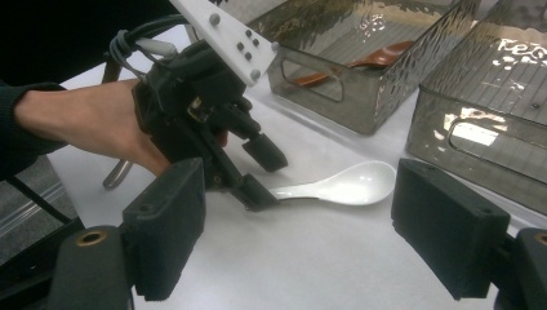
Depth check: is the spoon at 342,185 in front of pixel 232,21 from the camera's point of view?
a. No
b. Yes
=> a. No
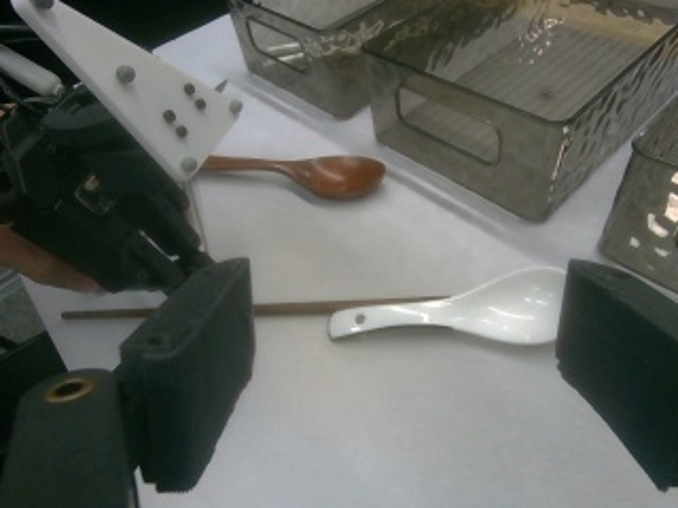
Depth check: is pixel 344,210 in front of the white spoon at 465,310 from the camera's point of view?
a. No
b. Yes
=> a. No
